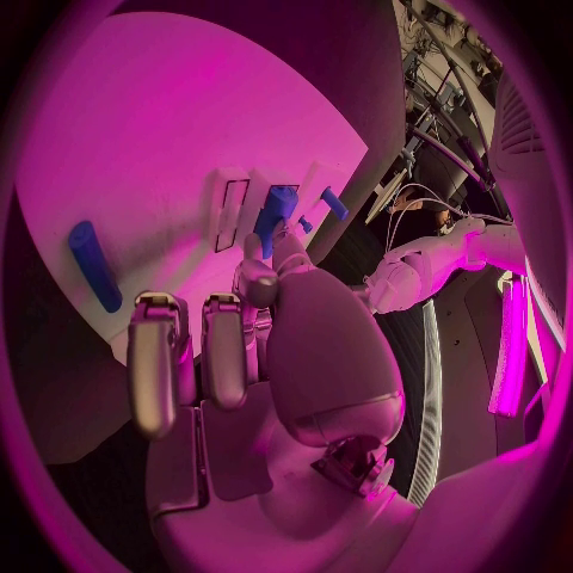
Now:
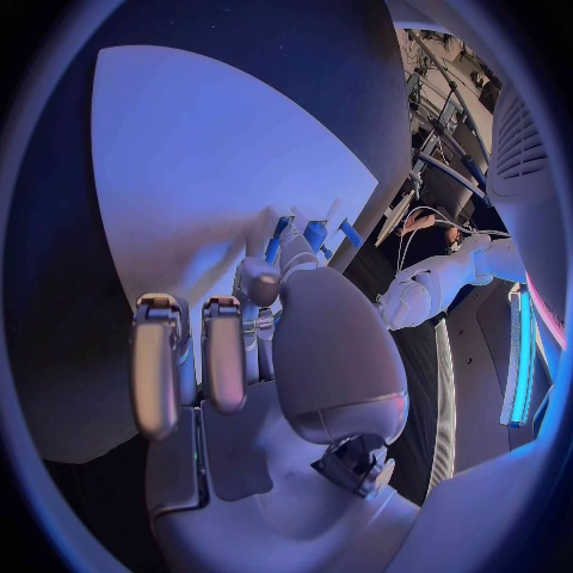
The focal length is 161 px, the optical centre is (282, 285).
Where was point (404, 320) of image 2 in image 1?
[391, 304]
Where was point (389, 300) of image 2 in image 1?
[376, 282]
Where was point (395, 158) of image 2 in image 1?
[388, 127]
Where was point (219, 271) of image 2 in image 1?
[167, 250]
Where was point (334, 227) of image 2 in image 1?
[315, 195]
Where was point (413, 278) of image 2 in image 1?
[403, 259]
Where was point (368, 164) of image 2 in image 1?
[355, 126]
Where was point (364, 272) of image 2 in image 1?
[353, 249]
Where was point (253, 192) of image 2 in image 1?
[195, 149]
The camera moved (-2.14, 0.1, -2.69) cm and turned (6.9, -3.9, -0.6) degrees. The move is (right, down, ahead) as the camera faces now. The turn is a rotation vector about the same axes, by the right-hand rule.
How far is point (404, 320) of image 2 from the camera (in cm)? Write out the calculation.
Match in image 1: (391, 304)
Lens distortion: too large to triangulate
Depth by eye ≈ 29.9 cm
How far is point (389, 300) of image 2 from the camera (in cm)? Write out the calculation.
Match in image 1: (376, 282)
Lens distortion: too large to triangulate
Depth by eye ≈ 32.5 cm
